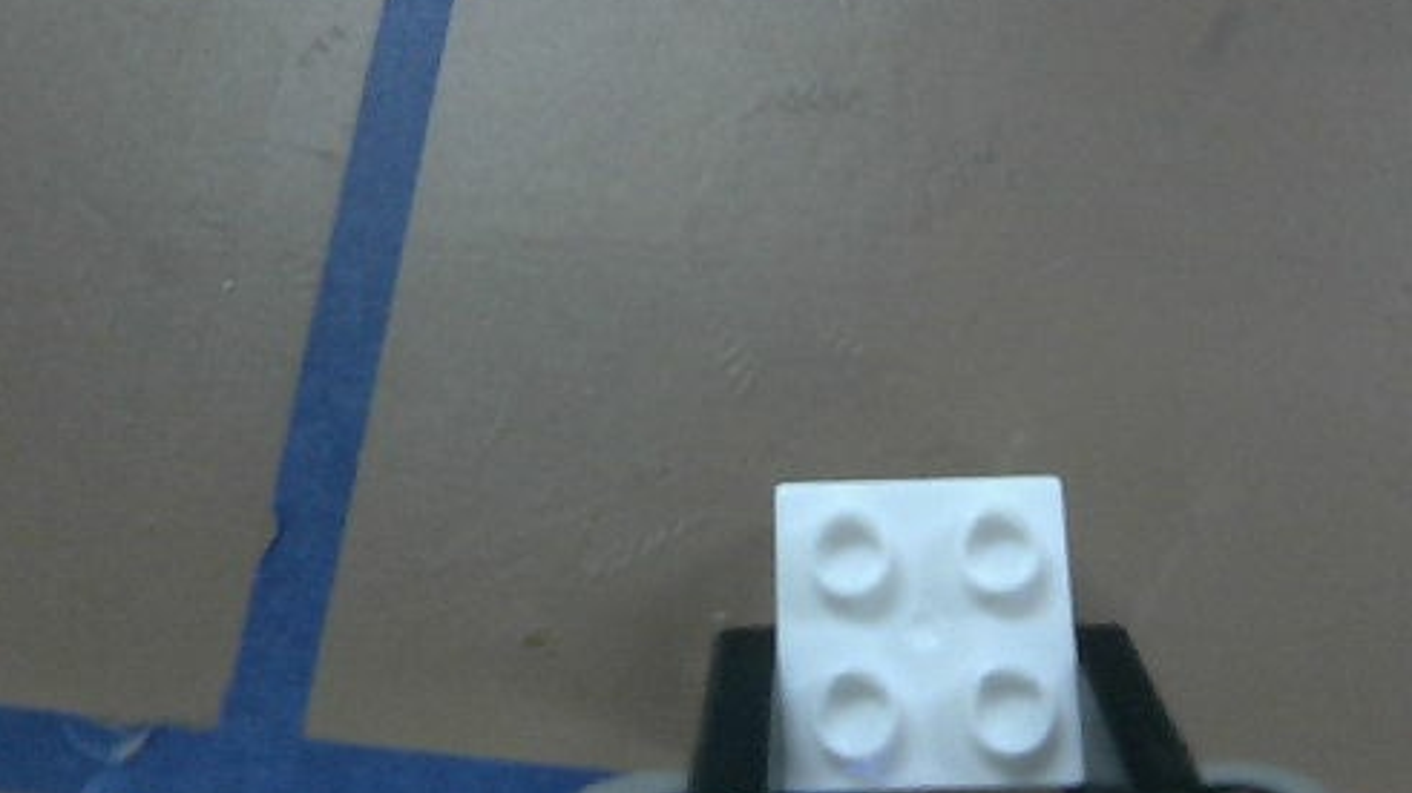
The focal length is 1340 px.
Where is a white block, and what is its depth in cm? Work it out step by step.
Location: (927, 662)
Edges: (923, 480), (932, 784)
Size in the image = √((932 − 923)² + (784 − 480)²) = 304 px
Actual size ≈ 3.1 cm
Distance from the camera = focal length × actual size / size in the image = 1340 × 3.1 / 304 = 13.7 cm
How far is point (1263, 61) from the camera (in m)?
0.187
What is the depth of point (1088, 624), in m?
0.157
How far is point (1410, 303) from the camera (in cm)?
17.6
